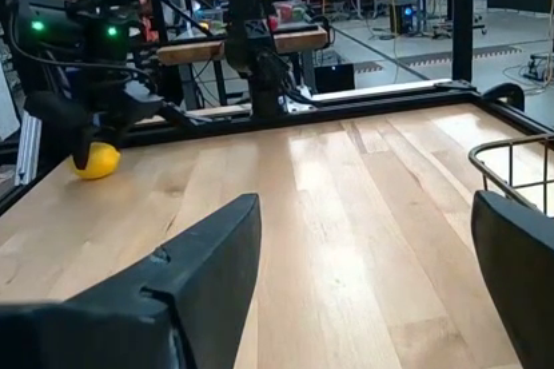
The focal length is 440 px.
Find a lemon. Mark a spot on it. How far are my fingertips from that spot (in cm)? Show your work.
Where the fingertips would meet: at (363, 217), depth ≈ 10.9 cm
Lemon: at (104, 157), depth ≈ 61.2 cm
Ahead = object depth − fingertip depth = 61.2 − 10.9 = 50.3 cm
Right of the fingertips ≈ -31.6 cm
Down from the fingertips ≈ 0.1 cm
Straight-line distance = √(ahead² + right² + down²) = √(50.3² + (-31.6)² + 0.1²) = 59.4 cm
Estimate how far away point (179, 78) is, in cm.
207.0
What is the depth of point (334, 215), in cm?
46.4
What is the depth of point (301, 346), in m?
0.302
